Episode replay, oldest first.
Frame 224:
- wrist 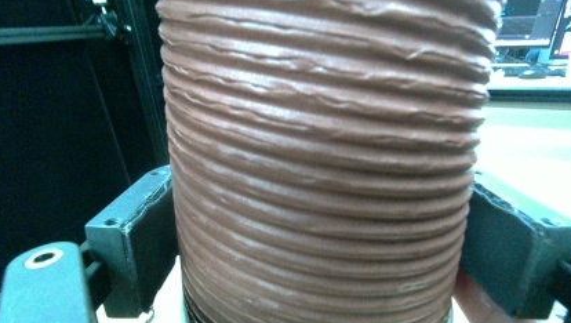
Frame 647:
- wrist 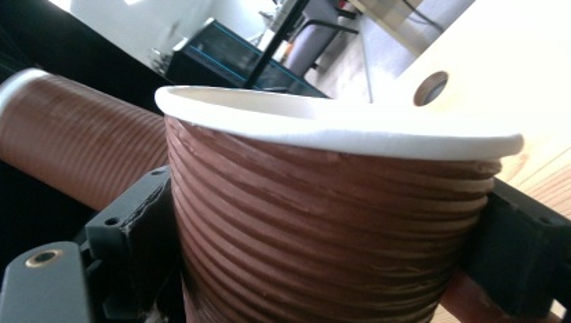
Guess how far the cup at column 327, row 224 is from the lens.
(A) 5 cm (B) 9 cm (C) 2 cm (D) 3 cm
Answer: A
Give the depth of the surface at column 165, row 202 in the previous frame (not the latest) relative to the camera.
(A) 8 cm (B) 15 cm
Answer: A
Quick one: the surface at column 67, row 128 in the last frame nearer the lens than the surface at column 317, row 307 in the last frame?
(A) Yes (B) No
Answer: B
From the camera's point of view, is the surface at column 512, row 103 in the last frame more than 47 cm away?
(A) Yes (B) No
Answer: B
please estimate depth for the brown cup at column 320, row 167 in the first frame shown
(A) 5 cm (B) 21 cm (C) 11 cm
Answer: A
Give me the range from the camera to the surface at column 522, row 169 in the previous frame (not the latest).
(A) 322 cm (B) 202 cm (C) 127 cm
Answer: C
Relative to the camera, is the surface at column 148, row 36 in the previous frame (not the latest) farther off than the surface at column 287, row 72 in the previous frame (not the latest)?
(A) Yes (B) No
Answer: A
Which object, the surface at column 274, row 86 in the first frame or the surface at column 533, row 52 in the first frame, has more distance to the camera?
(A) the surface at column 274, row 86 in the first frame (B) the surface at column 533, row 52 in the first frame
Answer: B
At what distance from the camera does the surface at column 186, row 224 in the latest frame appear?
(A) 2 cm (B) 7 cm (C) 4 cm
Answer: B
